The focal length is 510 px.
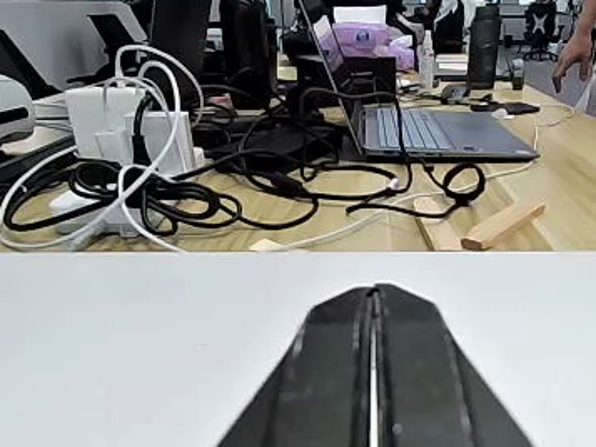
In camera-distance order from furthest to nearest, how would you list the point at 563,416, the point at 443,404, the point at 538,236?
the point at 538,236, the point at 563,416, the point at 443,404

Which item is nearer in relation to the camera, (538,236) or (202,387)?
(202,387)

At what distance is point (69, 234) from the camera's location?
0.484 metres

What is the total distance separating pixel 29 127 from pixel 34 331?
41.0 cm

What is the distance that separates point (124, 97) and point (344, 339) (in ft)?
1.759

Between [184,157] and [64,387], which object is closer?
[64,387]

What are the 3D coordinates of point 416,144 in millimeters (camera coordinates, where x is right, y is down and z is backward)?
(169, -113, -717)

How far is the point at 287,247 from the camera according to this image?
0.435 metres

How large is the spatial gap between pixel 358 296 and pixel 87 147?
547 millimetres

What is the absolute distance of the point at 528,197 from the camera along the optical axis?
0.531 meters

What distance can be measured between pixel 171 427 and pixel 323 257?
19.2 cm

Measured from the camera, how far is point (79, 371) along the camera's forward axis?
28.7cm

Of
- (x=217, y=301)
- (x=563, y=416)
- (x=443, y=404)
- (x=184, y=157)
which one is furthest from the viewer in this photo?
(x=184, y=157)

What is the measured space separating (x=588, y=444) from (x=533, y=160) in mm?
523

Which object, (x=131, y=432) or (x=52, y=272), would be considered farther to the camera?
(x=52, y=272)

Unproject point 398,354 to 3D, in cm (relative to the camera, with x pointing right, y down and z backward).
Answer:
(1.4, 1.9, -7.0)

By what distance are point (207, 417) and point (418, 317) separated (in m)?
0.195

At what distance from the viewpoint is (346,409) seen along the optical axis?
0.206ft

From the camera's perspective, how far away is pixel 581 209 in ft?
1.614

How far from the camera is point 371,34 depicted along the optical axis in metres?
1.083

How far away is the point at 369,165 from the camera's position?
65.0 cm

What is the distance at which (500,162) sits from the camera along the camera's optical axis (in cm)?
65.8

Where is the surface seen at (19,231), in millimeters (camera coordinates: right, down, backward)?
(-239, 9, -484)
